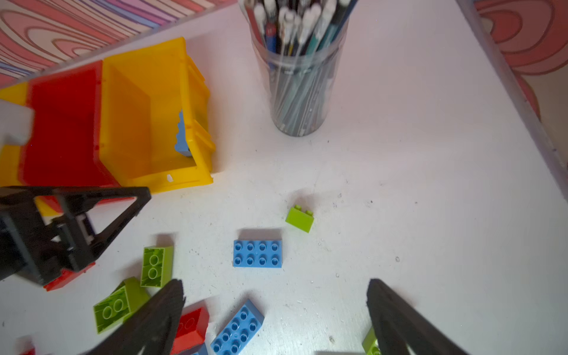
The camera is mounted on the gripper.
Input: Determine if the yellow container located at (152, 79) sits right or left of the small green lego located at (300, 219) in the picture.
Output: left
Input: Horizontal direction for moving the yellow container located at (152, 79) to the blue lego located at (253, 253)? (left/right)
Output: right
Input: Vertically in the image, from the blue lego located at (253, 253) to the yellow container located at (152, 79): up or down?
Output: up
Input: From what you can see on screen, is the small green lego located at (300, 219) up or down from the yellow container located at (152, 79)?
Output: down
